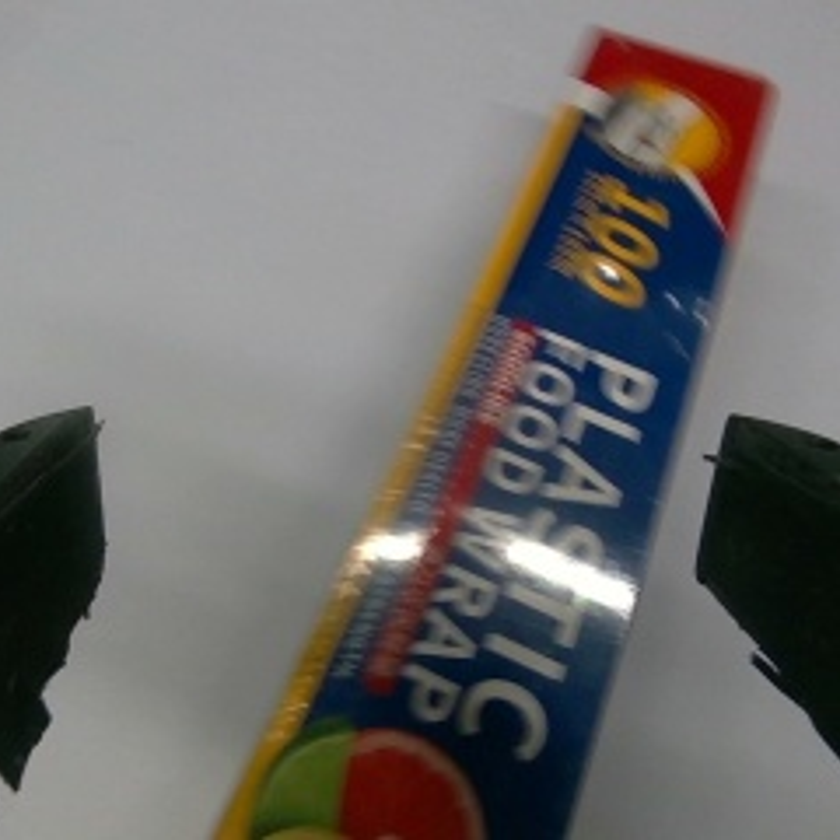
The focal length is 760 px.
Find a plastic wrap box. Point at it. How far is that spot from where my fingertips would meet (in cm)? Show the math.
Where the fingertips would meet: pixel (384, 463), depth: about 11.2 cm
Plastic wrap box: pixel (530, 509), depth: about 15.0 cm
Ahead = object depth - fingertip depth = 15.0 - 11.2 = 3.8 cm
Right of the fingertips: about 3.2 cm
Down from the fingertips: about 1.1 cm
Straight-line distance = sqrt(ahead^2 + right^2 + down^2) = sqrt(3.8^2 + 3.2^2 + 1.1^2) = 5.1 cm
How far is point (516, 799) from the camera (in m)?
0.125
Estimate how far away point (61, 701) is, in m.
0.182
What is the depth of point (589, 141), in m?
0.197
